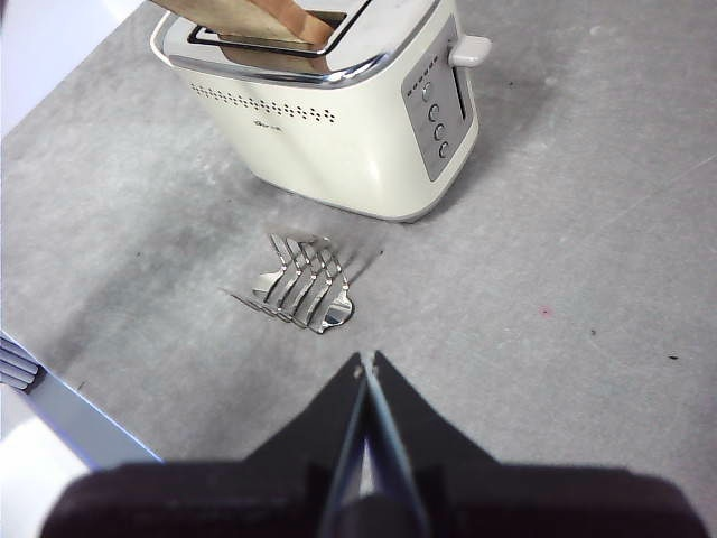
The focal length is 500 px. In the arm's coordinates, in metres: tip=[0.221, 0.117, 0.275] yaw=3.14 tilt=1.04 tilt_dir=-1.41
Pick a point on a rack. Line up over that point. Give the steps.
Rack: pixel (301, 285)
Going straight down, the gripper lands: below the image
Gap right in the image ≈ -0.134 m
Gap up in the image ≈ 0.231 m
Image right, in the arm's axes = (cos(yaw), sin(yaw)) = (cos(3.14), sin(3.14)) = (-1.000, 0.002)
Image up, in the arm's axes = (-sin(yaw), cos(yaw)) = (-0.002, -1.000)
Move = gap right × image right + gap up × image up = -0.134 × (-1.000, 0.002) + 0.231 × (-0.002, -1.000) = (0.134, -0.231) m
Goal = tip + move = (0.221, 0.117) + (0.134, -0.231) = (0.355, -0.114) m
Distance to move = √(0.134² + (-0.231)²) = 0.267 m
Lined up already (within 0.02 m)? 0.267 ≥ 0.02, so no
